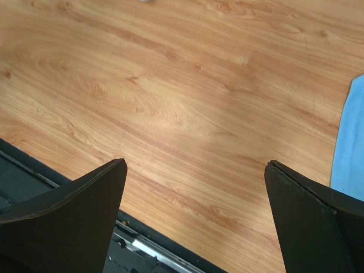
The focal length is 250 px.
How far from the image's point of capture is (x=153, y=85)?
1.338ft

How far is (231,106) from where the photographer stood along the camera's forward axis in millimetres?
372

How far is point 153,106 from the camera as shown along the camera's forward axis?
406 mm

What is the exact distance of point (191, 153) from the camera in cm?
38.6

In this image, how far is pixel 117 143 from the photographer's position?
0.42 m

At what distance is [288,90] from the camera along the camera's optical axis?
0.35 meters

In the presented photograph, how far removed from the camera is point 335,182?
327 mm

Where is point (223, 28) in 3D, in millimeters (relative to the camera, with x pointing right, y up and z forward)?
(65, 165, 379)

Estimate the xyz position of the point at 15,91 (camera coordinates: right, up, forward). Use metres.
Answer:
(-0.313, 0.085, 0.486)

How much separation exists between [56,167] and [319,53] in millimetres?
464

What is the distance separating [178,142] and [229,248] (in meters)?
0.18

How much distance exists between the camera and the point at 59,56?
0.46m

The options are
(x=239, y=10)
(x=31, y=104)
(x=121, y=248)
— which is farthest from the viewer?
(x=31, y=104)

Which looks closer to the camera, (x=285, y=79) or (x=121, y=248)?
(x=285, y=79)

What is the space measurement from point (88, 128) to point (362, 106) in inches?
16.50

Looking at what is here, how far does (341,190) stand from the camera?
32.5 cm

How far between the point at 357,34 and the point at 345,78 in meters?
0.06

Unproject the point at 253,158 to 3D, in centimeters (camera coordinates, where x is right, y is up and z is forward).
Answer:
(10.5, -3.2, 36.0)

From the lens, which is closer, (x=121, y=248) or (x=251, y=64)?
(x=251, y=64)

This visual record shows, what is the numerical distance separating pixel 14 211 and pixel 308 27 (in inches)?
15.55

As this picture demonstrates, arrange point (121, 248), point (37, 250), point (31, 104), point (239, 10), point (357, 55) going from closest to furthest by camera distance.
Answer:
point (37, 250) → point (357, 55) → point (239, 10) → point (121, 248) → point (31, 104)

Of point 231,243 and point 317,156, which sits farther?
point 231,243

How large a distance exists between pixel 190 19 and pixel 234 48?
0.09 meters
